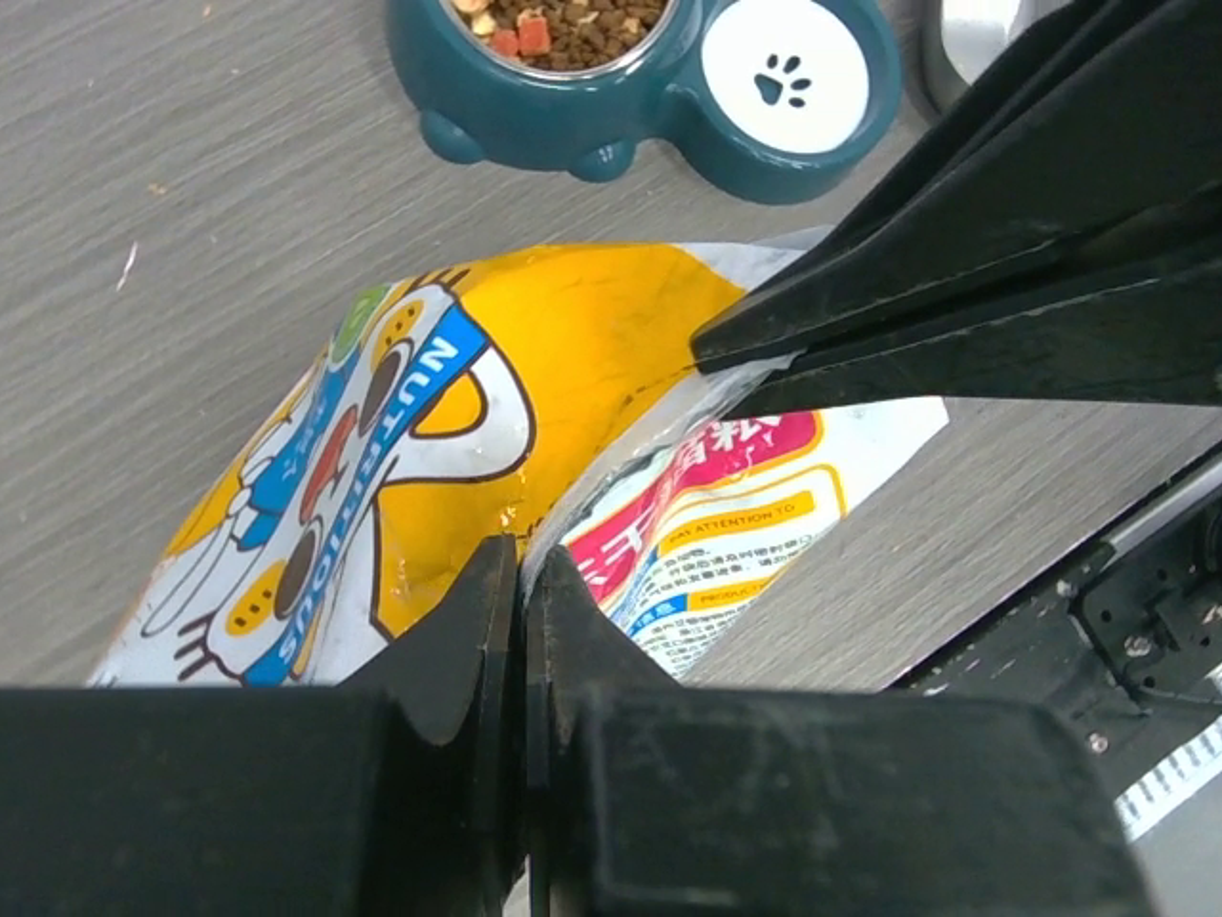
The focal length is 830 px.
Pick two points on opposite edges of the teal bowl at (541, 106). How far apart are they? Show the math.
Real size ≈ 24.9 cm
Opposite edges: (411, 102), (900, 102)
Apparent size = 900 − 411 = 489 px
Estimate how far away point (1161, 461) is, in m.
0.448
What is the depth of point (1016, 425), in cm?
44.0
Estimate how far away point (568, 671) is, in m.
0.087
